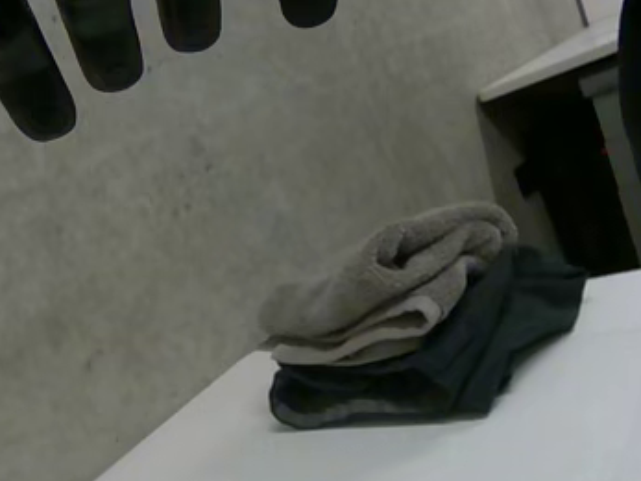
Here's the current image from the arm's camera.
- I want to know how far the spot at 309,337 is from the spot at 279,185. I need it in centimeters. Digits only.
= 50.4
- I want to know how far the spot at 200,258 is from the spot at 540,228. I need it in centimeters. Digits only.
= 120.0
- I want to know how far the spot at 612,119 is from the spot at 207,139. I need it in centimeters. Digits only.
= 101.9
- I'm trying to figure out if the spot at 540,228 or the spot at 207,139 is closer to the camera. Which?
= spot at 207,139
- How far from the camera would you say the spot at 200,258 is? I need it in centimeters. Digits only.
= 93.5
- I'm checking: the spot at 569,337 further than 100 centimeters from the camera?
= no
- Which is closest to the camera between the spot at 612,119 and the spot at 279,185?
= spot at 279,185
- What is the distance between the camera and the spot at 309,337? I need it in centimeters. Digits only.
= 62.0
